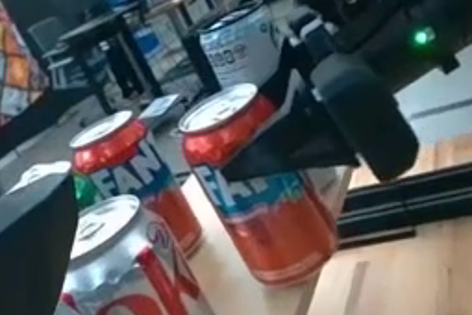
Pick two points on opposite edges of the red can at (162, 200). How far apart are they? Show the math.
True size ~ 12.7 cm
Opposite edges: (90, 128), (201, 239)
Size in the image = sqrt((201 - 90)**2 + (239 - 128)**2) = 157 px
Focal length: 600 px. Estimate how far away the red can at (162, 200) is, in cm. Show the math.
Distance = focal length * true size / size in the image = 600 * 12.7 / 157 = 48.5 cm
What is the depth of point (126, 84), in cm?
471.2
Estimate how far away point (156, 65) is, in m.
5.049
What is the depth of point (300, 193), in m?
0.373
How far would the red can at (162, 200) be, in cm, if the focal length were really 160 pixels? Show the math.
Distance = focal length * true size / size in the image = 160 * 12.7 / 157 = 12.9 cm
